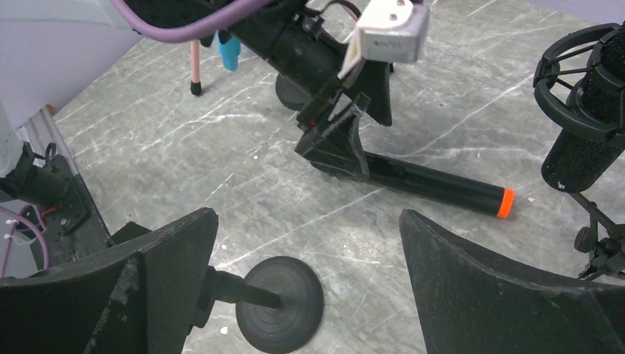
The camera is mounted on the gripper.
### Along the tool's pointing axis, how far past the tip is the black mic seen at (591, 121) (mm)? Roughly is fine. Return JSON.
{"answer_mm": 69}

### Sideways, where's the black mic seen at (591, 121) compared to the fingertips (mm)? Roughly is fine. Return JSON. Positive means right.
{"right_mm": 172}

